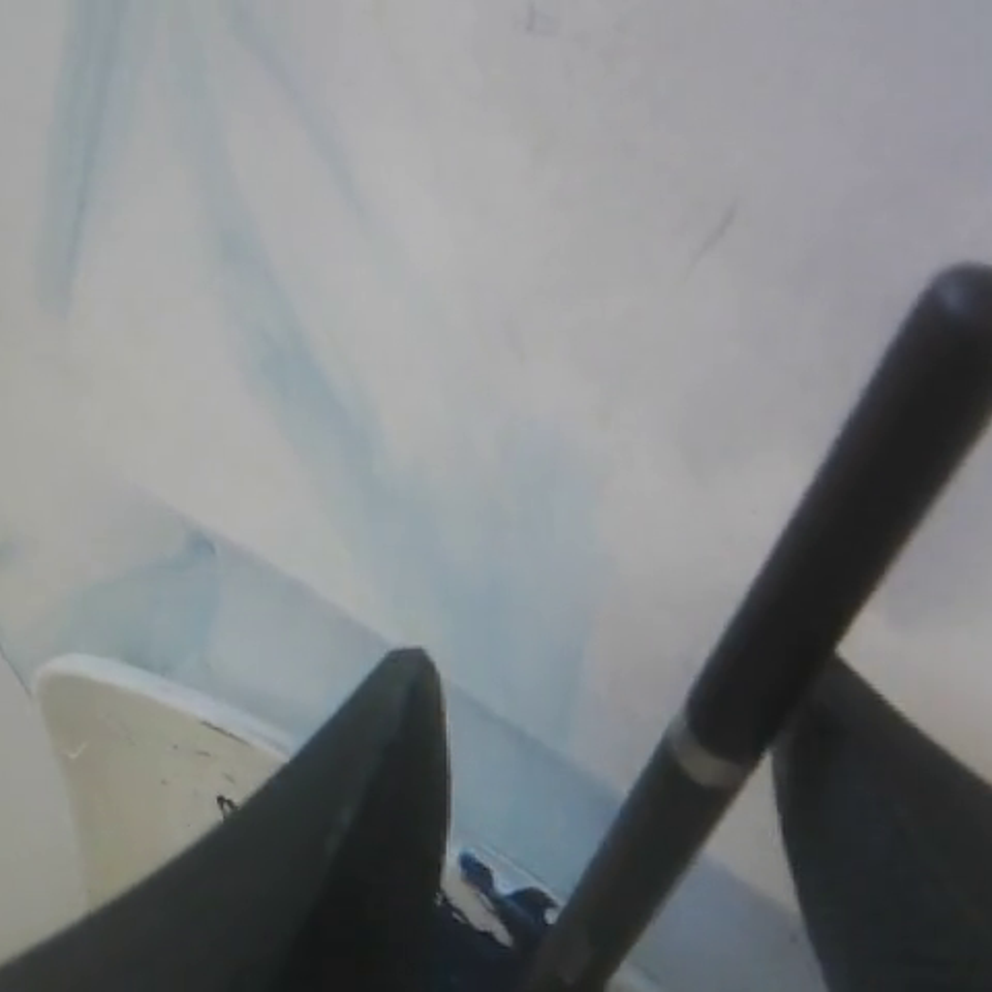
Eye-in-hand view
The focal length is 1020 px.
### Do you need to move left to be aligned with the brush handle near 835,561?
nope

